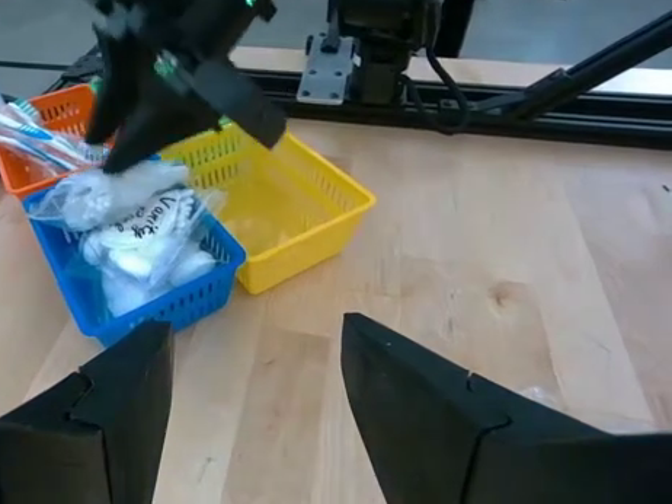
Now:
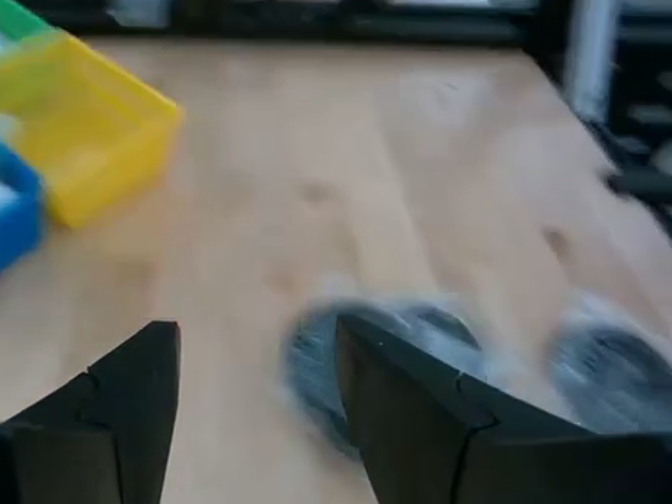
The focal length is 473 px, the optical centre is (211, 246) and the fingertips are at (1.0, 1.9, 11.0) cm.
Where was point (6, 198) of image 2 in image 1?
[208, 264]
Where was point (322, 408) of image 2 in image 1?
out of view
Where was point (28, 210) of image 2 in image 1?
[226, 277]
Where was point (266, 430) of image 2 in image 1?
out of view
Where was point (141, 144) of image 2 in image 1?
[334, 228]
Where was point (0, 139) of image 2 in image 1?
[208, 209]
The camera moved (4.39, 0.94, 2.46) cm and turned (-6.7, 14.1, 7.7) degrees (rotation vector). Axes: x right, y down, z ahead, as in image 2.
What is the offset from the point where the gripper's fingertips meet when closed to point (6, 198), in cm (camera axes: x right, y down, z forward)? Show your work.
Match in image 1: (208, 264)
Lens distortion: small
Corrected for the turn = (208, 264) rotated by (6.7, -14.1, -7.7) degrees = (88, 216)
Disparity in x = 88 - 6 = 82 px
Pixels from centre = 88 - 211 = -123 px
Depth = (focal length · move right - pixels from centre · move ahead) / disparity = (473 · 4.39 - (-123) · 2.46) / 82 = (2076.47 - (-302.58)) / 82 = 2379.05 / 82 = 29.0 cm
Right of the camera = (x - centre x) · depth / focal length = (6 - 211) · 29.0 / 473 = -12.6 cm
Down from the camera = (y - centre y) · depth / focal length = (198 - 246) · 29.0 / 473 = -2.9 cm
From the fingertips = (right, down, depth) - fingertips = (-12.6, -2.9, 29.0) - (1.0, 1.9, 11.0) = (-13.6, -4.8, 18.0) cm
Between the fingers? no
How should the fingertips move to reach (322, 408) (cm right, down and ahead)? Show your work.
Match in image 1: out of view, so can't triangulate
Depth ≈ 24.6 cm
Right of the camera = (x - centre x) · depth / focal length = (322 - 211) · 24.6 / 473 = 5.8 cm
Down from the camera = (y - centre y) · depth / focal length = (408 - 246) · 24.6 / 473 = 8.4 cm
From the fingertips = (right, down, depth) - fingertips = (5.8, 8.4, 24.6) - (1.0, 1.9, 11.0) = (4.8, 6.5, 13.6) cm
Between the fingers? no
